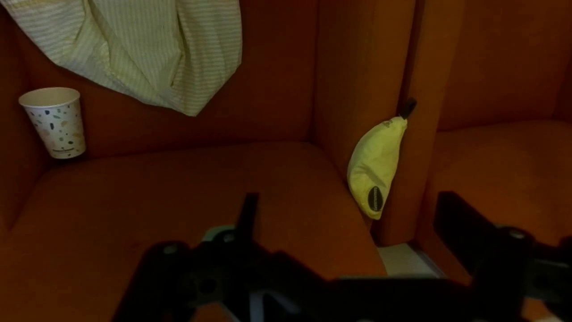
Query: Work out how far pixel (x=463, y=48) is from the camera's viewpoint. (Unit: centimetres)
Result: 77.3
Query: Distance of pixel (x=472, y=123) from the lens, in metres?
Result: 0.878
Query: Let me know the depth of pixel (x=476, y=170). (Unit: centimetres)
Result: 71.2
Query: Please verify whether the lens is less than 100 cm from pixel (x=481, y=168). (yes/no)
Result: yes
